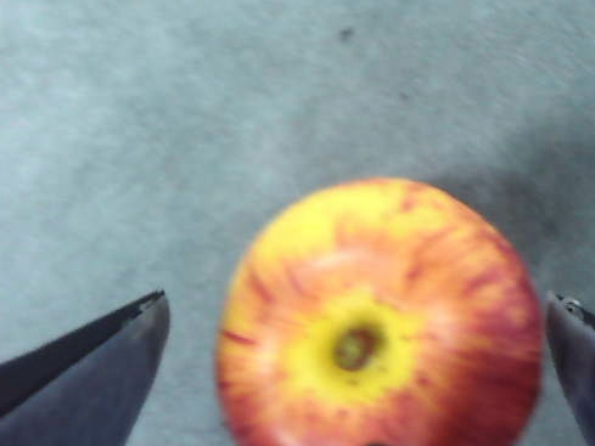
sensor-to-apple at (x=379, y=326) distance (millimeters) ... 98
